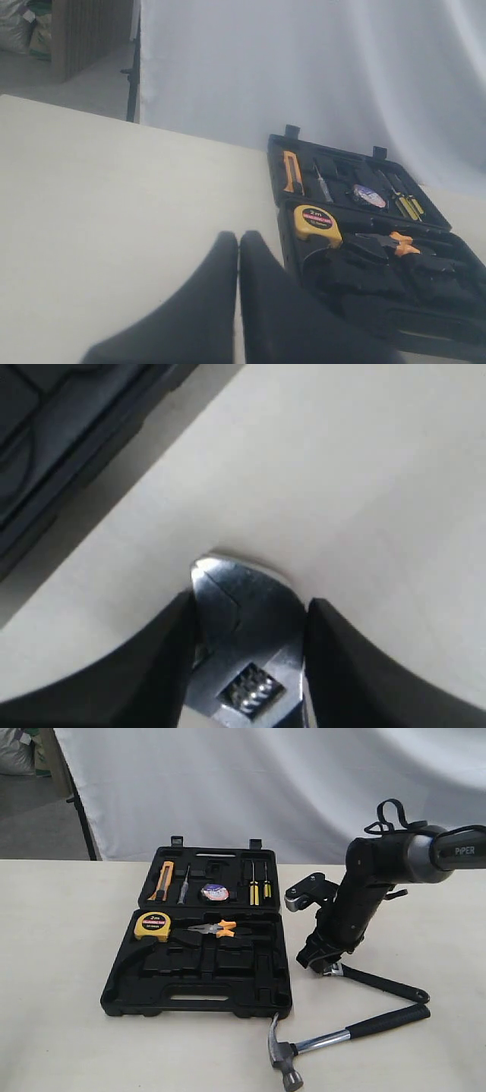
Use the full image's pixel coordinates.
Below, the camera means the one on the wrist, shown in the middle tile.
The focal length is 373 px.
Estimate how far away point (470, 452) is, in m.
0.114
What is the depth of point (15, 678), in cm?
11.8
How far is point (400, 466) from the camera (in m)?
0.114
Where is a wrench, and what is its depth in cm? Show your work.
Location: (247, 619)
Endpoints: (198, 639), (302, 645)
Apparent size = √((302 - 198)² + (645 - 639)²) = 104 px
True size ≈ 3.2 cm
Distance from the camera = focal length × true size / apparent size = 373 × 3.2 / 104 = 11.5 cm
